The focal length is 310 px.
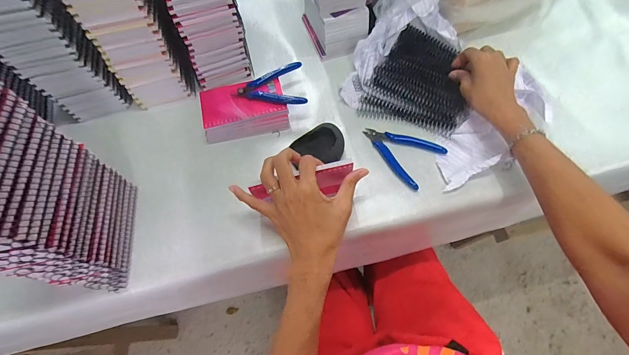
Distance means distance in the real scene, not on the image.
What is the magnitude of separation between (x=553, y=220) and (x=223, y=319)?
1.03 metres

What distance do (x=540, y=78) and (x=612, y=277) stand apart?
1.203ft

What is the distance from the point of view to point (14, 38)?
1.297ft

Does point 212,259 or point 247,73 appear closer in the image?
point 212,259

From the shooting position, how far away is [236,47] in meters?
0.50

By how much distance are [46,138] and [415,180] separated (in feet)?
1.42

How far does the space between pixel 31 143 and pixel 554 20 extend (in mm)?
799

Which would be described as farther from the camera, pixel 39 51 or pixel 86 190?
pixel 39 51

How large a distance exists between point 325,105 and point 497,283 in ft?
3.19

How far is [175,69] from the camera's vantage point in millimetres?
486

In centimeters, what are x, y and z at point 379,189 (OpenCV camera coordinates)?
(9.3, 1.7, 44.5)

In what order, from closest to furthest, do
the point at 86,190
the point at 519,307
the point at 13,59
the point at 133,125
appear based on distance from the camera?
the point at 86,190, the point at 13,59, the point at 133,125, the point at 519,307

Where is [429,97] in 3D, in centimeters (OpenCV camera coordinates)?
(18.5, -12.9, 50.2)

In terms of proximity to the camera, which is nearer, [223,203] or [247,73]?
[223,203]

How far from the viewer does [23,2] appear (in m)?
0.36

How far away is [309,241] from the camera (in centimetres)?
33.9

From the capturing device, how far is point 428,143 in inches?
18.53

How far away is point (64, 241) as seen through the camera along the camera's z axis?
314mm

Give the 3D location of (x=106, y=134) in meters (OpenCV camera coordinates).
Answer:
(-0.339, -0.070, 0.511)

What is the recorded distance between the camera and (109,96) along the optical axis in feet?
1.64

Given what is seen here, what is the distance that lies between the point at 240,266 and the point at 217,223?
68 mm

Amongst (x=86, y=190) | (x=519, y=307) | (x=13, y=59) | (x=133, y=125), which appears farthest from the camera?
(x=519, y=307)

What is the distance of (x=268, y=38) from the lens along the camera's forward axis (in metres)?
0.59
